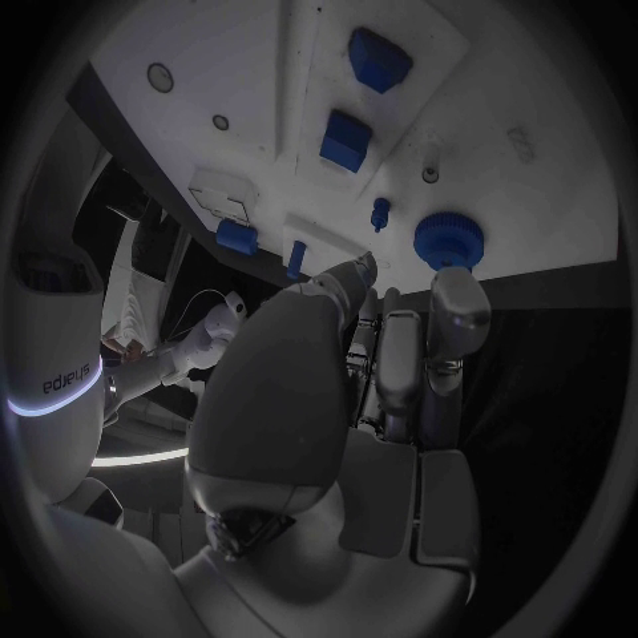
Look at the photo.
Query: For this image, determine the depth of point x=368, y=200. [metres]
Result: 0.132 metres.
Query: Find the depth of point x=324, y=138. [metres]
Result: 0.068 metres.
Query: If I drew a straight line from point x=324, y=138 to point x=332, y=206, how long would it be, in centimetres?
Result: 9.0 centimetres.
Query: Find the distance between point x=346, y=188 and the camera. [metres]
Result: 0.117 metres.
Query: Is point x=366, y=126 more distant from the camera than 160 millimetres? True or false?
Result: False.
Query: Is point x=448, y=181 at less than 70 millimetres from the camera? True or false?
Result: False.
